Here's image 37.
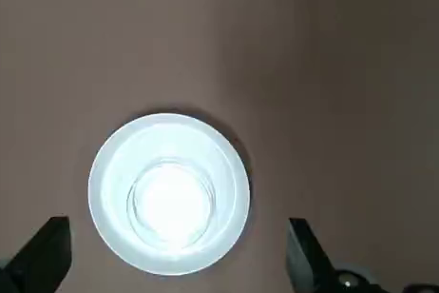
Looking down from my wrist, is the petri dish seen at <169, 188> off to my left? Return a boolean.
true

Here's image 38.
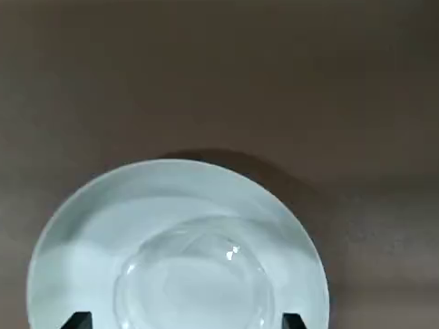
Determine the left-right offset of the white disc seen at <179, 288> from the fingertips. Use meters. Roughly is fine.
left by 0.01 m

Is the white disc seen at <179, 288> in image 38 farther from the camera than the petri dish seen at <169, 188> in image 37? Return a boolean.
false

